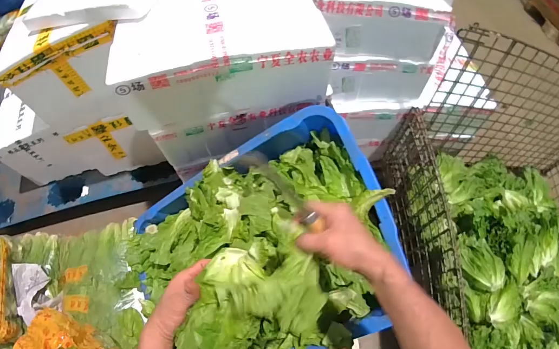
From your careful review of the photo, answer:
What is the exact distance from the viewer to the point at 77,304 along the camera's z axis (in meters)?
0.896

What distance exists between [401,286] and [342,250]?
85mm

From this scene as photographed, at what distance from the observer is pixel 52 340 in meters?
0.559

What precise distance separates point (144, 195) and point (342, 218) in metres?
1.232

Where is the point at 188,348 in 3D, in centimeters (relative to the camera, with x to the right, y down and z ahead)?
(-11.4, 21.8, 36.9)

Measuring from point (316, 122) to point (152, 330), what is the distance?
56.4 centimetres

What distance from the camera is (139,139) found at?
1.284 m

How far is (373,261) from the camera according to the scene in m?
0.378

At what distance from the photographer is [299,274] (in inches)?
16.15

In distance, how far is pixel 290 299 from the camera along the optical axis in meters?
0.399

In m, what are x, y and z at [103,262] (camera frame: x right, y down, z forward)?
(-0.583, 0.275, 0.970)

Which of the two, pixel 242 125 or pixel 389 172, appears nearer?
pixel 242 125

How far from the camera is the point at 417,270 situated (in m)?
1.073

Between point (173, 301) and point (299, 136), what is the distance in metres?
0.504

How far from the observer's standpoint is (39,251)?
99.0 cm

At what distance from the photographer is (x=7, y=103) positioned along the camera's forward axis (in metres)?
1.178

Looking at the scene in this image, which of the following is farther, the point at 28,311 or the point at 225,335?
the point at 28,311

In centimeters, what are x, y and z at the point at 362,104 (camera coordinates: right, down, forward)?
(27.1, -23.6, 106.1)

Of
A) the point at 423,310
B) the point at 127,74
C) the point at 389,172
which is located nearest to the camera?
the point at 423,310

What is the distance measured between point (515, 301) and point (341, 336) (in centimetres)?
68.3

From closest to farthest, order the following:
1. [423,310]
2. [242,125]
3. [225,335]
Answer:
[423,310] → [225,335] → [242,125]

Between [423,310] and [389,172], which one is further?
[389,172]

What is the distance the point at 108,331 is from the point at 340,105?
101.7 centimetres
